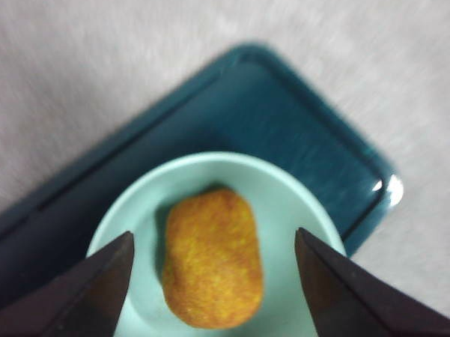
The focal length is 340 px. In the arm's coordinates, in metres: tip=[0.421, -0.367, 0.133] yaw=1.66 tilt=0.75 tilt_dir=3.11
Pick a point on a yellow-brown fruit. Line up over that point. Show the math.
Yellow-brown fruit: at (212, 259)
Going straight down, the gripper lands at: (207, 254)
Gap right in the picture ~ 0.003 m
Gap up in the picture ~ -0.002 m
Picture right, in the arm's axes = (cos(yaw), sin(yaw)) = (cos(1.66), sin(1.66)) = (-0.089, 0.996)
Picture up, in the arm's axes = (-sin(yaw), cos(yaw)) = (-0.996, -0.089)
Move = gap right * picture right + gap up * picture up = 0.003 * (-0.089, 0.996) + (-0.002) * (-0.996, -0.089) = (0.002, 0.003) m
New position = tip + move = (0.421, -0.367) + (0.002, 0.003) = (0.423, -0.364) m
Length of the move = sqrt(0.002**2 + 0.003**2) = 0.004 m
Lined up already (within 0.02 m)? 0.004 < 0.02, so yes
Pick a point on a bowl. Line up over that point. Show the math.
Bowl: at (285, 195)
Going straight down, the gripper lands at: (207, 254)
Gap right in the picture ~ 0.043 m
Gap up in the picture ~ 0.032 m
Picture right, in the arm's axes = (cos(yaw), sin(yaw)) = (cos(1.66), sin(1.66)) = (-0.089, 0.996)
Picture up, in the arm's axes = (-sin(yaw), cos(yaw)) = (-0.996, -0.089)
Move = gap right * picture right + gap up * picture up = 0.043 * (-0.089, 0.996) + 0.032 * (-0.996, -0.089) = (-0.036, 0.040) m
New position = tip + move = (0.421, -0.367) + (-0.036, 0.040) = (0.385, -0.327) m
Length of the move = sqrt((-0.036)**2 + 0.040**2) = 0.054 m
Lined up already (within 0.02 m)? 0.054 >= 0.02, so no
